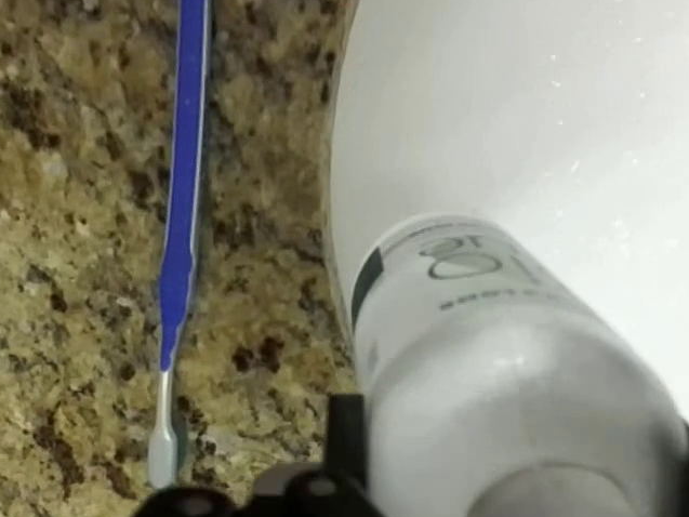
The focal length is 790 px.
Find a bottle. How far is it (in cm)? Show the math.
Location: (524, 421)
Opposite edges: (368, 447), (671, 400)
Apparent size = √((671 - 368)² + (447 - 400)²) = 307 px
Real size ≈ 5.4 cm
Depth = focal length · real size / apparent size = 790 · 5.4 / 307 = 13.9 cm
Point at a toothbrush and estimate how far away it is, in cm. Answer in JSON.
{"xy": [193, 28], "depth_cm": 25.5}
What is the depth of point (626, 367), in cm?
13.8
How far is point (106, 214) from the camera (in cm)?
28.7
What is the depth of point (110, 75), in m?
0.270
